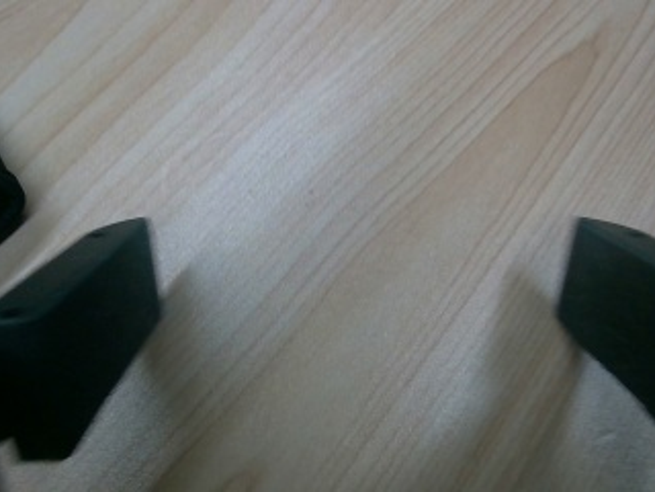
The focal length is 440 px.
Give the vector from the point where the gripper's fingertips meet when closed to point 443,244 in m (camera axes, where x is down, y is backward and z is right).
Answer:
(-0.007, 0.010, 0.016)

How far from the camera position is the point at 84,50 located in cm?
12.4

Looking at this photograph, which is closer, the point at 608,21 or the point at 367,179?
the point at 367,179

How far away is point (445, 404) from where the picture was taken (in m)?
0.090

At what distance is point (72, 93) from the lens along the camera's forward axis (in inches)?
4.65

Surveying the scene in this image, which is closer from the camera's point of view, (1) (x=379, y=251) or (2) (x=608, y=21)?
(1) (x=379, y=251)

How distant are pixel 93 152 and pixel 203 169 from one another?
0.095ft

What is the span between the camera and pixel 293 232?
103mm

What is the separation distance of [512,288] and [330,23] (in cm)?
9.0

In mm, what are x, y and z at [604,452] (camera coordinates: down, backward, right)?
(41, -87, 55)

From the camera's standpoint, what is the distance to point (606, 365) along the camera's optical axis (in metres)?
0.077

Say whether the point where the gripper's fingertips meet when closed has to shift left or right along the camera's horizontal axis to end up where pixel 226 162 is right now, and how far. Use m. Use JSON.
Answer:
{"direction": "left", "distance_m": 0.036}

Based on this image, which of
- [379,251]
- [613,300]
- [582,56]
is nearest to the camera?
[613,300]

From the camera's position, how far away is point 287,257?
10.1 centimetres

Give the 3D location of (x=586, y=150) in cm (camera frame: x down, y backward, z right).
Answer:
(-2.5, -11.4, 6.7)

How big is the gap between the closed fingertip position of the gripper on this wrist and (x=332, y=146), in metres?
0.033

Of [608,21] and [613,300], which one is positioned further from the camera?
[608,21]

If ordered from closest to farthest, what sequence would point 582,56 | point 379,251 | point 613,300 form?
point 613,300, point 379,251, point 582,56

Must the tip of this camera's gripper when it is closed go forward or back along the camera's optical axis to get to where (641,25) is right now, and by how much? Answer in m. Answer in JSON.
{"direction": "forward", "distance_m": 0.019}

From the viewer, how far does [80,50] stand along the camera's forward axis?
0.124 m

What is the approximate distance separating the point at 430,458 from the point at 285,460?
28 millimetres

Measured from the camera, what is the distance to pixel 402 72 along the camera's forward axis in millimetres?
122

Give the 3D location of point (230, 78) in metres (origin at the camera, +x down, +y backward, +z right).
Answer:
(-0.046, -0.121, -0.027)

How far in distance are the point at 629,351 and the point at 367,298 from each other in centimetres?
4.9

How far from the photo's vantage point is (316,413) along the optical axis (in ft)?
0.291

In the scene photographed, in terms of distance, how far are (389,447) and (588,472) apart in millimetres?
39
